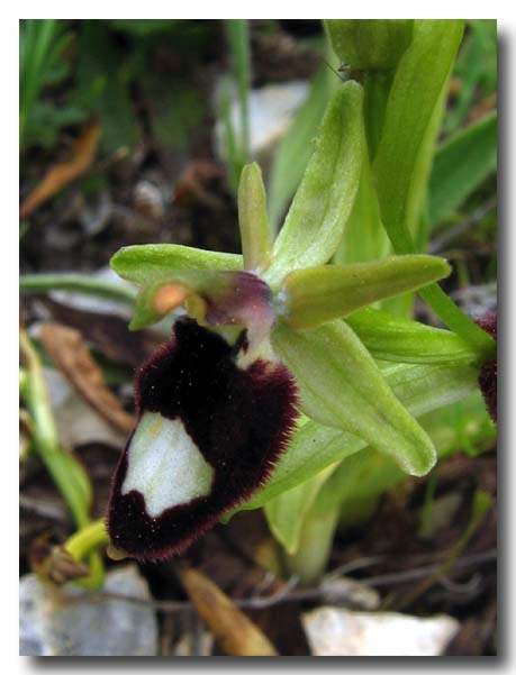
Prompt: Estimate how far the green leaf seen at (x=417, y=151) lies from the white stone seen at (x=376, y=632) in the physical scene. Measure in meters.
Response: 0.063

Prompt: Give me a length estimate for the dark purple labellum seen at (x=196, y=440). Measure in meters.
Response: 0.020

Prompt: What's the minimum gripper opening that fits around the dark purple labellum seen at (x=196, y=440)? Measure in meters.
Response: 0.012

